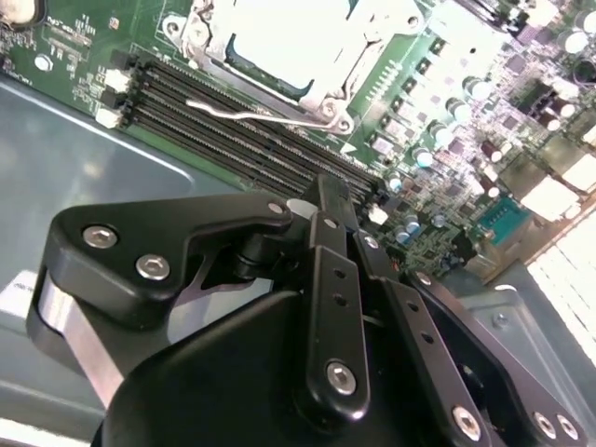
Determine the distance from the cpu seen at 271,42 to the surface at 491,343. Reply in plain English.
The surface at 491,343 lies at a distance from the cpu seen at 271,42 of about 0.146m.
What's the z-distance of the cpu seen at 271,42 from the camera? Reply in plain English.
Seen from the camera, the cpu seen at 271,42 lies at a depth of 0.164m.
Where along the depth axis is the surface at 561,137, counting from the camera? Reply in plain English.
The surface at 561,137 is at a depth of 0.183m.
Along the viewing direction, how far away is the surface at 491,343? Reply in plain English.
The estimated depth of the surface at 491,343 from the camera is 0.099m.
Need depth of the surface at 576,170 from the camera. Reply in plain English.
The camera sees the surface at 576,170 at a depth of 0.172m.
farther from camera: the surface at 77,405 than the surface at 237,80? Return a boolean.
false
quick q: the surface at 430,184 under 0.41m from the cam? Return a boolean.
true
